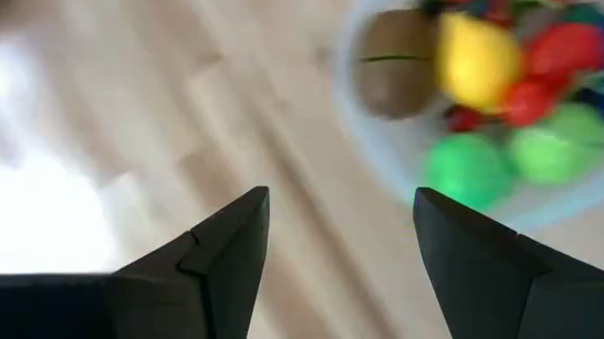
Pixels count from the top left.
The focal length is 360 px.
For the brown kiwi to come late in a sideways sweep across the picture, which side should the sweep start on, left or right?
left
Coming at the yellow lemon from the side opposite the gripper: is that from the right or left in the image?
right
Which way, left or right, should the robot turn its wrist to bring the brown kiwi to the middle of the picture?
right
